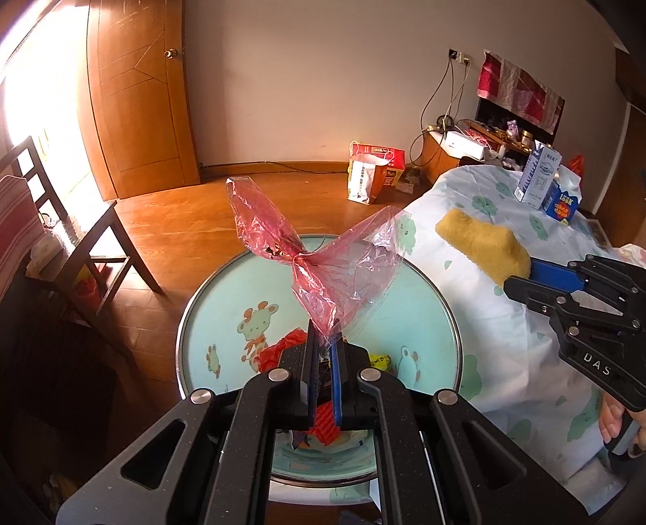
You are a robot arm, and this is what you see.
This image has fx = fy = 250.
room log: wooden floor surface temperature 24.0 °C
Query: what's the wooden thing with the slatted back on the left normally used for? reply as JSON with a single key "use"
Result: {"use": "sitting on"}
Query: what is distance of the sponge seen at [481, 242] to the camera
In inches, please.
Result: 5.9 inches.
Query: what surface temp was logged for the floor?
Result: 24.0 °C
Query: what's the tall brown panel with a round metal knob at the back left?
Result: It's a wooden door, standing open.
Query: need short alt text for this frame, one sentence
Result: A gripper holds a piece of translucent pink plastic over a round, light blue bin in a room with a wooden floor.
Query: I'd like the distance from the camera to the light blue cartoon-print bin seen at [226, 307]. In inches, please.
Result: 9.0 inches.
